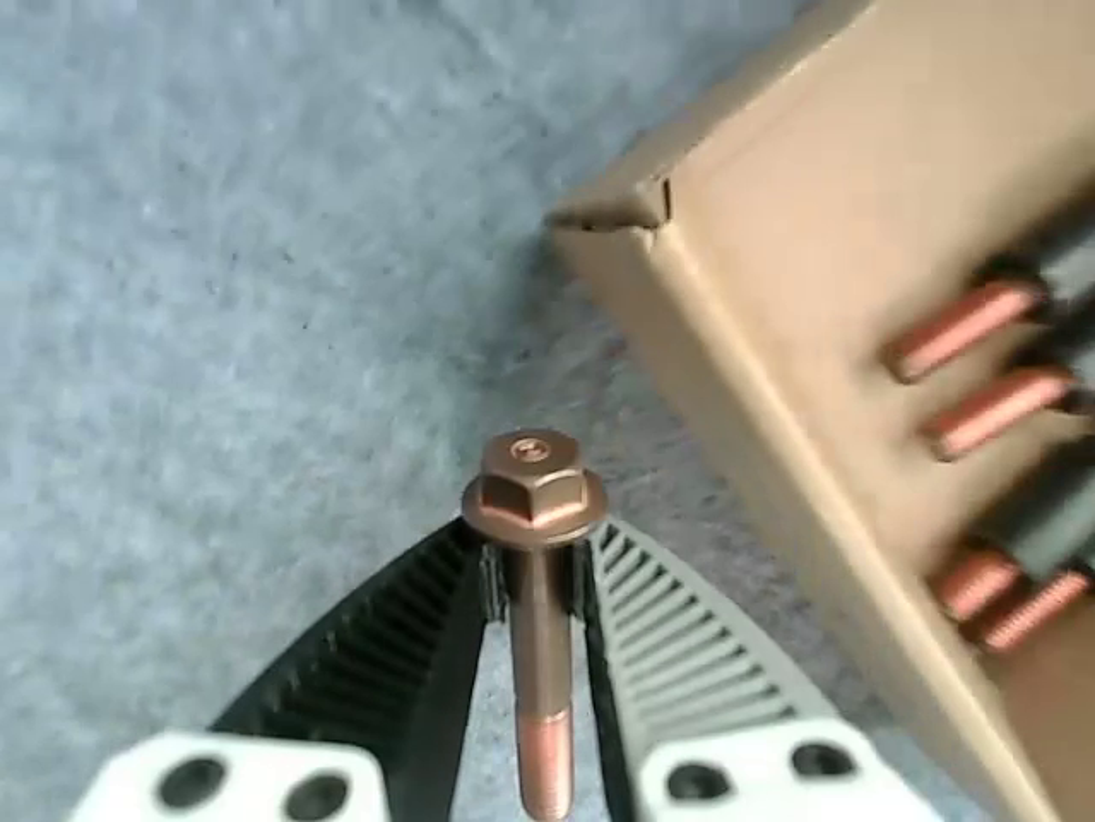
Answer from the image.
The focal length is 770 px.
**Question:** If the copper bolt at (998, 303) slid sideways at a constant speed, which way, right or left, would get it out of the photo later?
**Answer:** Left.

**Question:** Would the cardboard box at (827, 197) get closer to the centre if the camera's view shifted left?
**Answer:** No.

